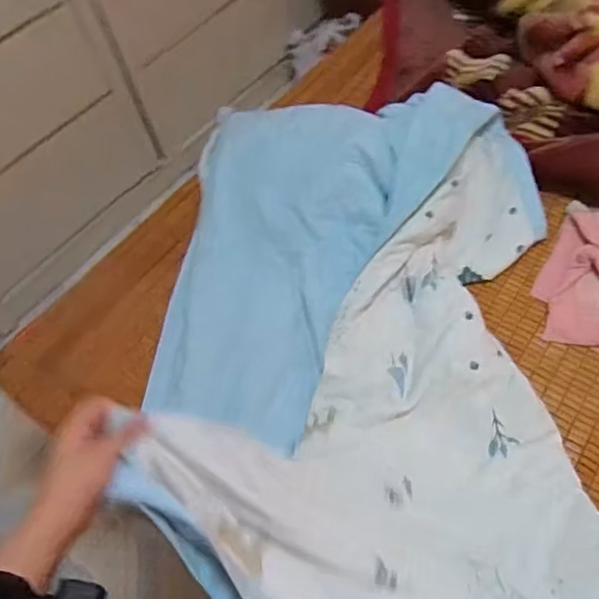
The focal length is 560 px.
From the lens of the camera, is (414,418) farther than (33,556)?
Yes

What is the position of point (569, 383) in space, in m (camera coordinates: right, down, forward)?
(0.458, 0.142, 0.895)

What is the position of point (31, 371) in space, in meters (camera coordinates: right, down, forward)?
(-0.469, 0.132, 1.050)

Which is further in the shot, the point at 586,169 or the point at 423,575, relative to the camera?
the point at 586,169

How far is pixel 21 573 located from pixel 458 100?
1.03 meters

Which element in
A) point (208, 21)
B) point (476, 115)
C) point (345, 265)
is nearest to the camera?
point (345, 265)

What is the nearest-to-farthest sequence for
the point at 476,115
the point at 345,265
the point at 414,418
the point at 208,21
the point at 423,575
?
the point at 423,575 < the point at 414,418 < the point at 345,265 < the point at 476,115 < the point at 208,21

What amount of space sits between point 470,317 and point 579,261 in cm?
26.2

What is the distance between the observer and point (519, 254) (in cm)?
104.4

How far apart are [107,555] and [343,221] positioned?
870 mm

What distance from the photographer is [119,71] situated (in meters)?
1.64

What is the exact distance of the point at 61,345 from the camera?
107.8cm

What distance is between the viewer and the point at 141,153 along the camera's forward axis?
1764 mm

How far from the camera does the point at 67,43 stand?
1.45 metres

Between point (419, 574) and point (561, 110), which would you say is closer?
point (419, 574)

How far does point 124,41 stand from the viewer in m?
1.62

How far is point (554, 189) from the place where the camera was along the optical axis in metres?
1.11

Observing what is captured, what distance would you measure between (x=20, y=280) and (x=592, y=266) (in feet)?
4.56

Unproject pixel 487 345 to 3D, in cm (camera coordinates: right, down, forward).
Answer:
(31.8, 7.7, 90.6)

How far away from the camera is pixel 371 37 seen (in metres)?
1.58

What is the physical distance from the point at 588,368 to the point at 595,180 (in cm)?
39.9

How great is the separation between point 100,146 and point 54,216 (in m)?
0.23

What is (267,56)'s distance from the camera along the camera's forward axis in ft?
6.76
